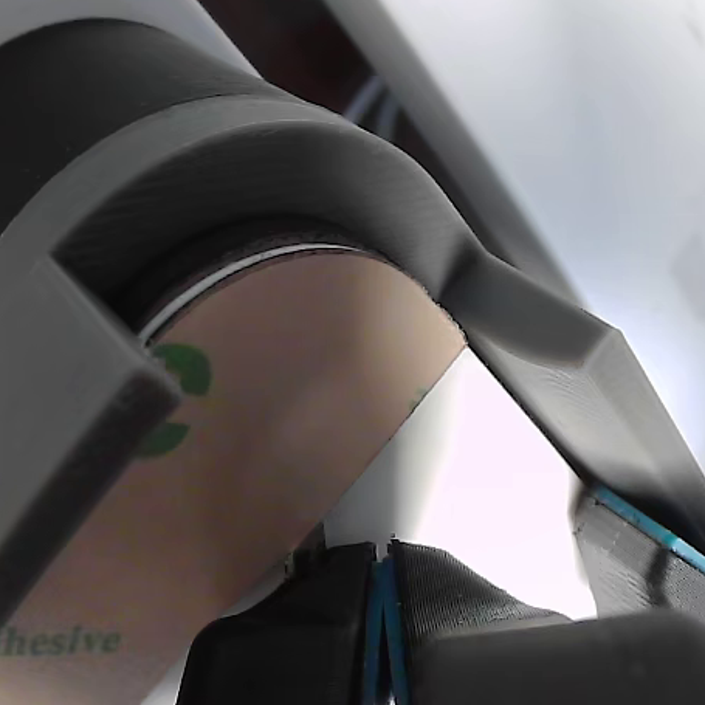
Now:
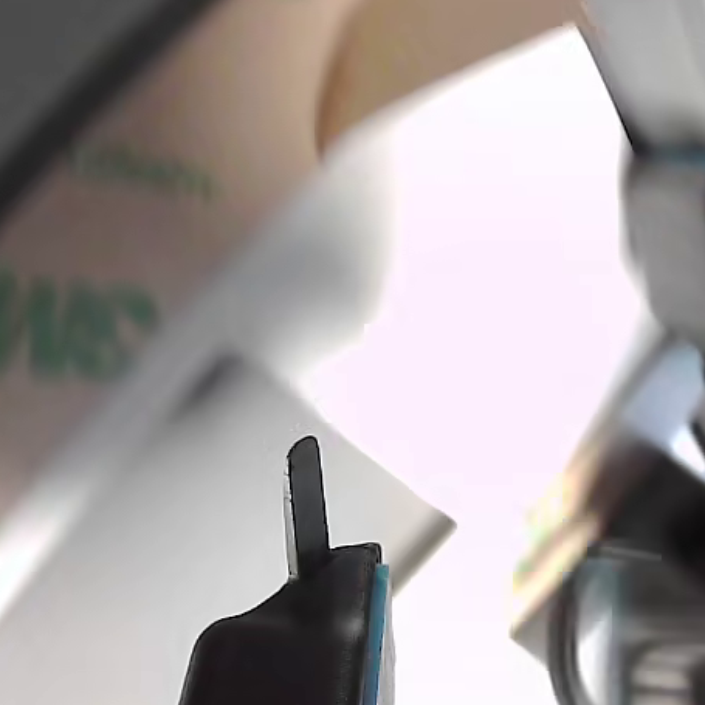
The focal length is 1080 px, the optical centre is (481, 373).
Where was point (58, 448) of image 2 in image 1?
out of view
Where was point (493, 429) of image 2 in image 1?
out of view
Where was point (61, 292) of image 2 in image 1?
out of view
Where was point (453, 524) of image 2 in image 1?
out of view
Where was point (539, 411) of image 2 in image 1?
out of view
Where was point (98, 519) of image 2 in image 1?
out of view
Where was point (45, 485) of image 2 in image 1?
out of view
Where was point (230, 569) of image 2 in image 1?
out of view
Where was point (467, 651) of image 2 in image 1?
out of view
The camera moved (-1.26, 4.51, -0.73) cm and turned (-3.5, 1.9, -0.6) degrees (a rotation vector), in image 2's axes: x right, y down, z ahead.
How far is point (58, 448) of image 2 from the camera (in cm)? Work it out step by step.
Match in image 1: out of view, so can't triangulate
Depth by eye ≈ 12.1 cm
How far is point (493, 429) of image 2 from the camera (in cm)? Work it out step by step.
Match in image 1: out of view, so can't triangulate
Depth by eye ≈ 18.6 cm
